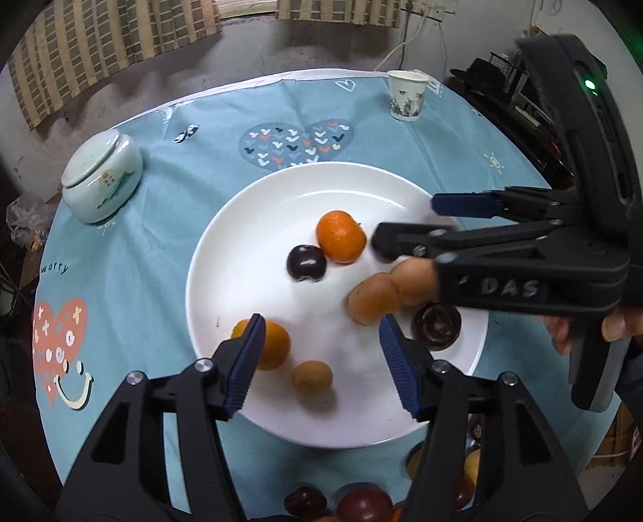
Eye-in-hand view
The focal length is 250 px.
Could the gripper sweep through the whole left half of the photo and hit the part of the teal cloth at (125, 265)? Yes.
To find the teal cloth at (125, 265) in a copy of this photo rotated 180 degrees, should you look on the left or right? Right.
